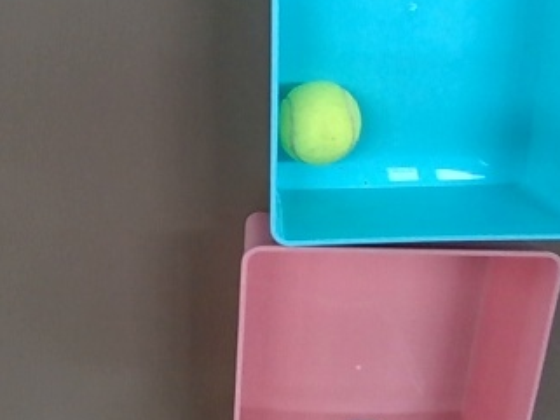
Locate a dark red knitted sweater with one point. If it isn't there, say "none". none
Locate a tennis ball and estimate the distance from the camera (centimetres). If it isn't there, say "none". (x=320, y=122), 52 cm
